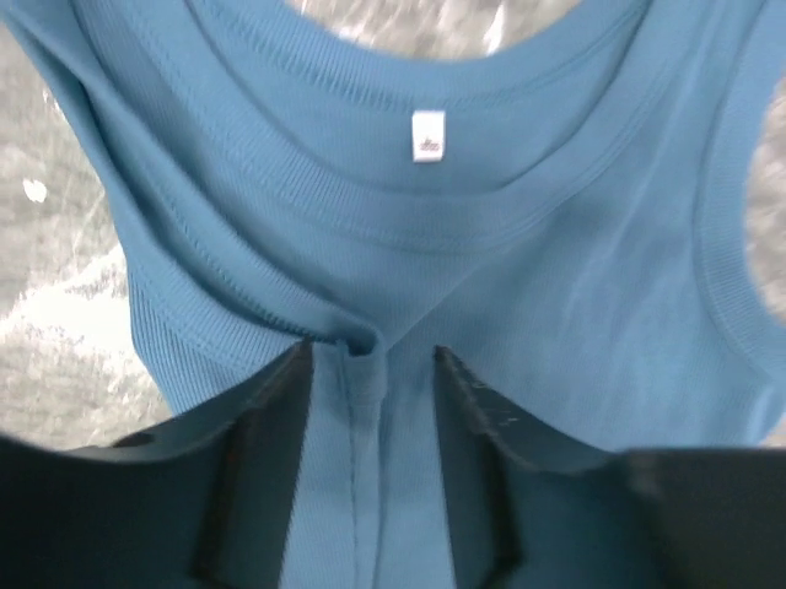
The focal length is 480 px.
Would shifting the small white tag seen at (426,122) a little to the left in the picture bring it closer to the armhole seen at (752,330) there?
no
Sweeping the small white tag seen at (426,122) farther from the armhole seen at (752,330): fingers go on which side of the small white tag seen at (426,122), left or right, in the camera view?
right
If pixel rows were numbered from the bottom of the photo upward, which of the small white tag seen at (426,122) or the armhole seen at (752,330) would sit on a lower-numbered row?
the armhole
